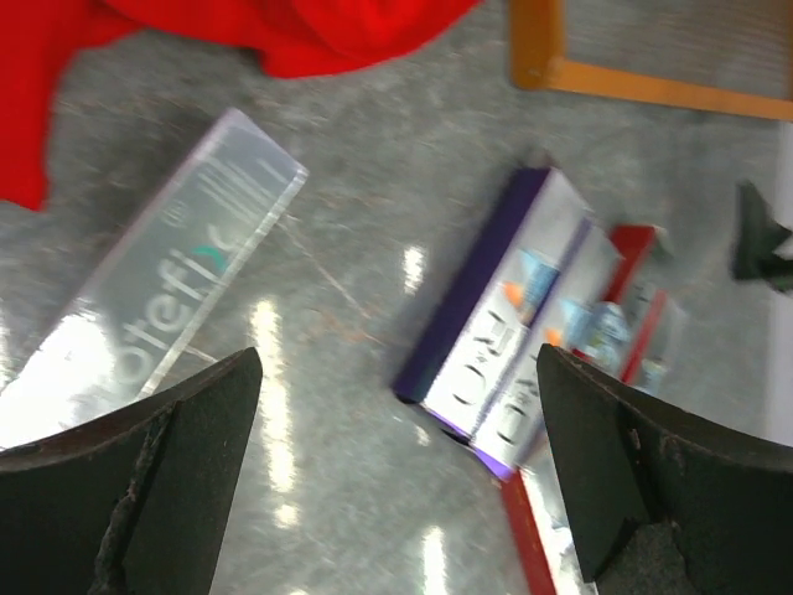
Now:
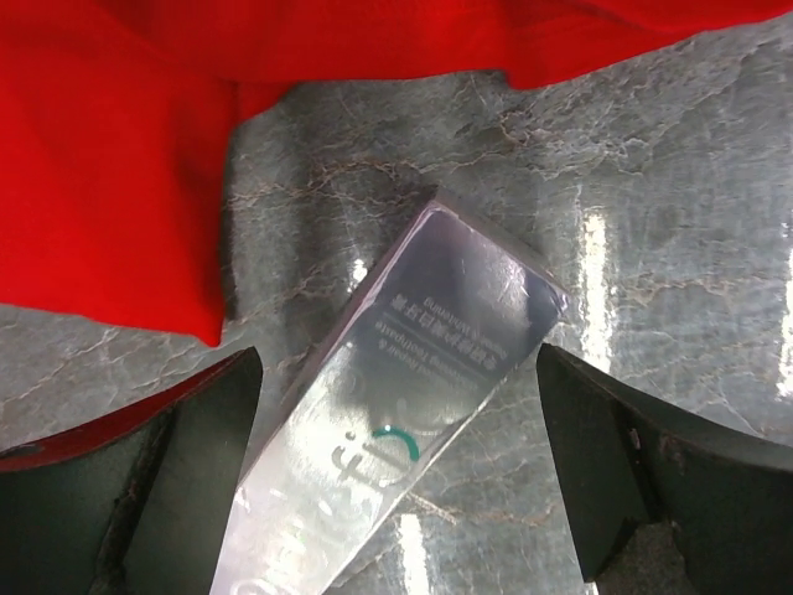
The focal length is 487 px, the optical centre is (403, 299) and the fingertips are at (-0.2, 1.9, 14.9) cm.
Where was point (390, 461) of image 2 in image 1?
[204, 272]
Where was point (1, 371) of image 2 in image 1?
out of view
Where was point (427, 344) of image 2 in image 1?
[229, 188]
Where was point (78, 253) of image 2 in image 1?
out of view
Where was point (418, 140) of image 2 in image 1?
[203, 92]
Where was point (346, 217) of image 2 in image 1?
[150, 132]
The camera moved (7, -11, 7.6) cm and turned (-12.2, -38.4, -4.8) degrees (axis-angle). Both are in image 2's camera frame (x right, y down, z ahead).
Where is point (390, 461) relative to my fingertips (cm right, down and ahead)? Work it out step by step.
Same point in image 1: (204, 272)
Lens distortion: small
With the camera's turn undone = (204, 272) rotated by (12.2, 38.4, 4.8) degrees = (552, 161)
Parallax in y = 161 - 461 = -300 px
Pixels from centre = 161 - 299 = -138 px
Depth = (focal length * move down - pixels from centre * move ahead) / parallax = (487 * (-11) - (-138) * 7.6) / (-300) = (-5357 - (-1048.8)) / (-300) = -4308.2 / (-300) = 14.4 cm
Right of the camera = (x - centre x) * depth / focal length = (390 - 403) * 14.4 / 487 = -0.4 cm
Down from the camera = (y - centre y) * depth / focal length = (461 - 299) * 14.4 / 487 = 4.8 cm
Offset = (right, down, depth) - fingertips = (-0.4, 4.8, 14.4) - (-0.2, 1.9, 14.9) = (-0.2, 2.9, -0.5) cm
Between the fingers? maybe
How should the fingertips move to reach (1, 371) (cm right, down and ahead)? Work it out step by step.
Same point in image 1: out of view, so can't triangulate
Depth ~ 19.3 cm
Right of the camera ~ -16.2 cm
Down from the camera ~ 2.9 cm
Offset = (right, down, depth) - fingertips = (-16.2, 2.9, 19.3) - (-0.2, 1.9, 14.9) = (-16.0, 1.0, 4.4) cm
Between the fingers? no
